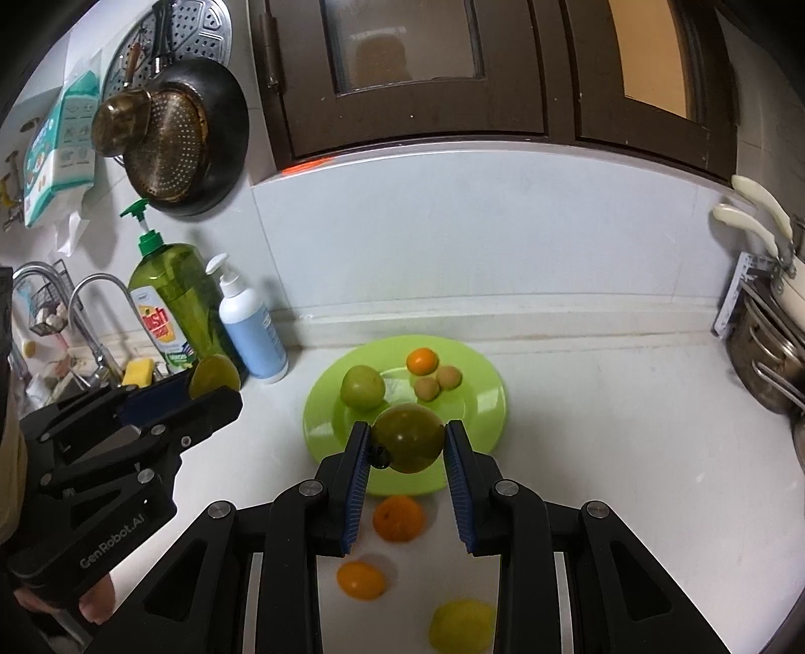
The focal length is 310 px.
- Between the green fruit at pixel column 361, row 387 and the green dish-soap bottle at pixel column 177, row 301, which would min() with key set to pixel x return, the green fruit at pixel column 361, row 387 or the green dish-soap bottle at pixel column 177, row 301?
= the green dish-soap bottle
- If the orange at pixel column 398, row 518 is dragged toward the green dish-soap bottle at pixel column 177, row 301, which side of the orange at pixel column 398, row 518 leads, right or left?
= left
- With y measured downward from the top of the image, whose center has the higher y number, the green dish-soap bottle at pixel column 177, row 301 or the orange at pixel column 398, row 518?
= the orange
